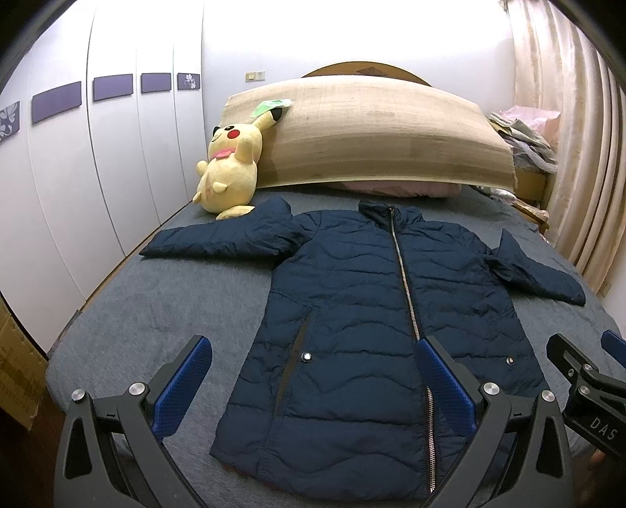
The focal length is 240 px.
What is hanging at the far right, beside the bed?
A beige curtain
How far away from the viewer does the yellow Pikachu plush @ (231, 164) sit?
56.2 centimetres
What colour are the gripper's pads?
Blue
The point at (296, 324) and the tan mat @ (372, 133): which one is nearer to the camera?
the point at (296, 324)
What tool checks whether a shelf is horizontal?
A spirit level
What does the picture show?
A navy quilted jacket is laid out on a grey bed, with a plush toy behind it and gripper jaws in the foreground.
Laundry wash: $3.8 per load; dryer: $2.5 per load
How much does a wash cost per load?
A wash costs $3.8 per load.
